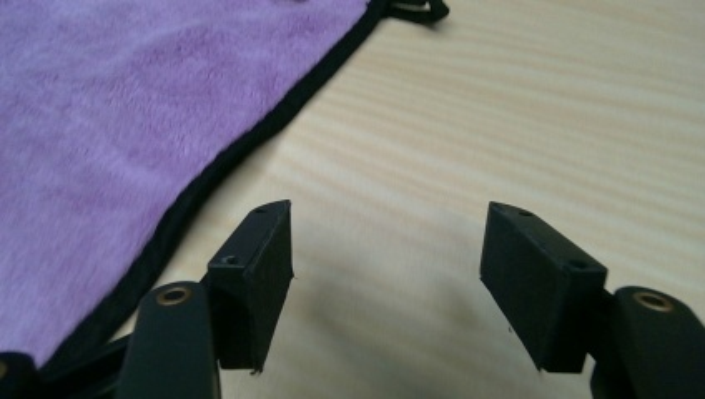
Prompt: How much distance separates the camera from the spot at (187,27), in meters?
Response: 0.188 meters

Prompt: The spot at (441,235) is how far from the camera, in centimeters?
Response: 12.7 centimeters

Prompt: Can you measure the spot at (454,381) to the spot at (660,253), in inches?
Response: 3.3 inches

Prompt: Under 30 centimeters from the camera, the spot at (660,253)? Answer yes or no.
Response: yes

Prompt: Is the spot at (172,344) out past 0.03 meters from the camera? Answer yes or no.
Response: yes

